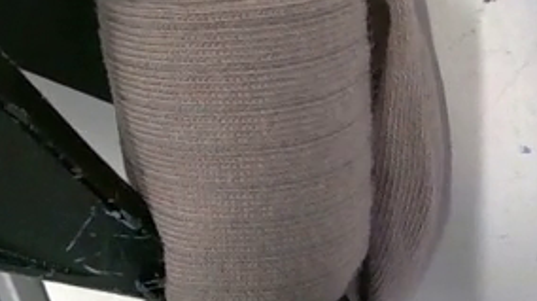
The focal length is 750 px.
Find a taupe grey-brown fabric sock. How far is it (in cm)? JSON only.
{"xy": [275, 78], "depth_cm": 10.0}
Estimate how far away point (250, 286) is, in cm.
11.1
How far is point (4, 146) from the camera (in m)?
0.10
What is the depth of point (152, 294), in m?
0.12
